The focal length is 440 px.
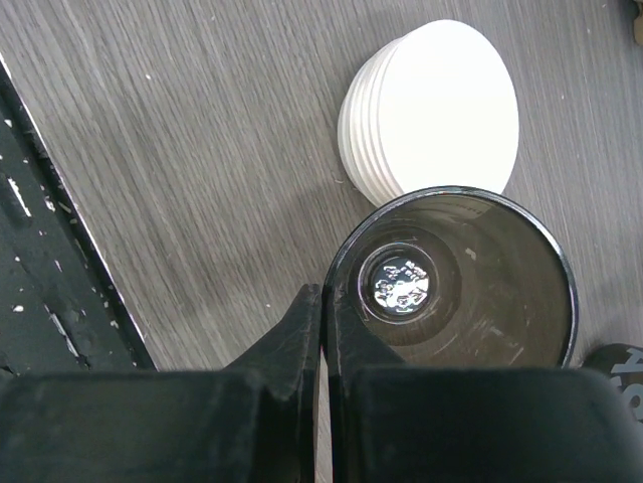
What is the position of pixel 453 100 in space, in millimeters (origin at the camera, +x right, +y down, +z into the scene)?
(62, -66, 203)

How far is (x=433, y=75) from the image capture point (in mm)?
197

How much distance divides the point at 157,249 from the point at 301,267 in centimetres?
7.0

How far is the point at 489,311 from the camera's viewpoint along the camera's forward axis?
0.169m

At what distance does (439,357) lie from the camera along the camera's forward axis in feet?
0.587

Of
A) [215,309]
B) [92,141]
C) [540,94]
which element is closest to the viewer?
[92,141]

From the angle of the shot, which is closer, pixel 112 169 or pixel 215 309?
pixel 112 169

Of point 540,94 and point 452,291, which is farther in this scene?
point 540,94

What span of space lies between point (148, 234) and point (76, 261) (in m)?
0.029

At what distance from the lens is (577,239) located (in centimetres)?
31.7

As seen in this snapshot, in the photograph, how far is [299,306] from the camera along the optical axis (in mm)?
123

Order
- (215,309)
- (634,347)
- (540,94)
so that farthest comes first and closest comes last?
(634,347) → (540,94) → (215,309)

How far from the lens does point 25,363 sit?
0.565 ft

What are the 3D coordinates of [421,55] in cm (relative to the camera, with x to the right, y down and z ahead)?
(4.5, -8.4, 19.5)

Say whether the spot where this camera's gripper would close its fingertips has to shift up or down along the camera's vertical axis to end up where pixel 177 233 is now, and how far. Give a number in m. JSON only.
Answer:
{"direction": "up", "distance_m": 0.023}

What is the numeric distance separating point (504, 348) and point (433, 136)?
0.100 m

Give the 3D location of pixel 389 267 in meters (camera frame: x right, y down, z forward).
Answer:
(0.031, 0.012, 0.196)

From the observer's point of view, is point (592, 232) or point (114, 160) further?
point (592, 232)

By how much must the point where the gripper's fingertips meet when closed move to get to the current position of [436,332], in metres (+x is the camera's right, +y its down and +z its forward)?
(0.048, 0.019, 0.036)

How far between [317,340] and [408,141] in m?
0.128

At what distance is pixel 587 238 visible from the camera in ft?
1.059

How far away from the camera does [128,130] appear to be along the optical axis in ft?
0.599

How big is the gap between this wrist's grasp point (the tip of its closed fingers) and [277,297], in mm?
73

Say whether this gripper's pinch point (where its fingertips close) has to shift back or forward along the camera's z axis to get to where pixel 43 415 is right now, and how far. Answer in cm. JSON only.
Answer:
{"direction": "back", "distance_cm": 11.7}

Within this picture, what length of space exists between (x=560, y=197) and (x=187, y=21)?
26.4 centimetres

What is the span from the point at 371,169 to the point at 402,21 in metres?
0.093

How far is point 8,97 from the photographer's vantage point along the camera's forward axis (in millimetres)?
164
